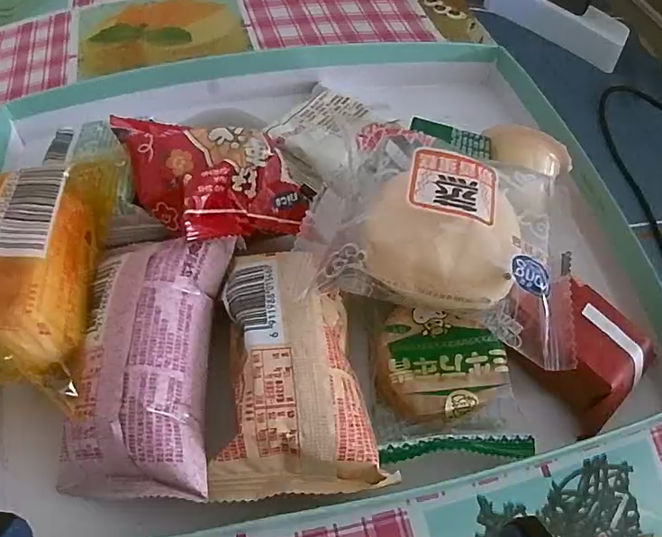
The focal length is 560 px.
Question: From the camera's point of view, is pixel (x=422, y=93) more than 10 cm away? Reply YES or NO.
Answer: YES.

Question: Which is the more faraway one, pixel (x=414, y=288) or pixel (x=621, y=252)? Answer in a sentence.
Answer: That's pixel (x=621, y=252).

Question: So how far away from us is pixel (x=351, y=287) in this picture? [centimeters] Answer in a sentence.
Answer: That's 18.3 cm.

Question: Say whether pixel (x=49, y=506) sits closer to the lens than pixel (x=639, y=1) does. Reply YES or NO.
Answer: YES.

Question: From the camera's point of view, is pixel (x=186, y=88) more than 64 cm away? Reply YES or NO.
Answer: NO.

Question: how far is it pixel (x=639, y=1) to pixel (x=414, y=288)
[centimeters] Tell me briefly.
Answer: About 51.2 cm, straight-line.

